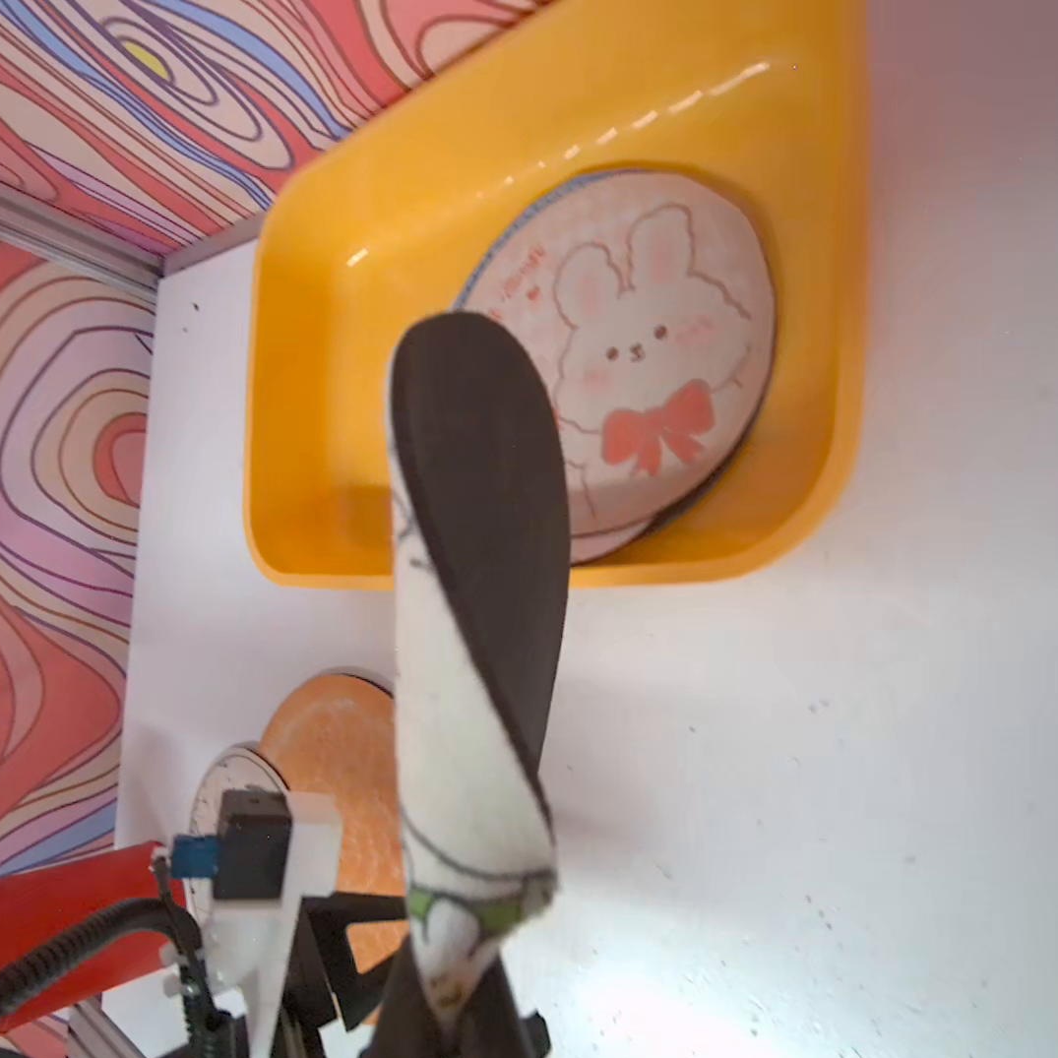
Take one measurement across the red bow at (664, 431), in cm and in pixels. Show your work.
Actual span ≈ 5.3 cm
Edges: (603, 456), (713, 413)
Span in pixels = √((713 - 603)² + (456 - 413)²) = 118 px
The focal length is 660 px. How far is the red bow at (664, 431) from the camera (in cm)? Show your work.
Depth = focal length × actual span / span in pixels = 660 × 5.3 / 118 = 29.6 cm
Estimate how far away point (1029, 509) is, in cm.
24.7
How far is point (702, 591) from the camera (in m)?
0.319
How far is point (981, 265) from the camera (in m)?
0.260
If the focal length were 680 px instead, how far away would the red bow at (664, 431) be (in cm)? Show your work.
Depth = focal length × actual span / span in pixels = 680 × 5.3 / 118 = 30.5 cm
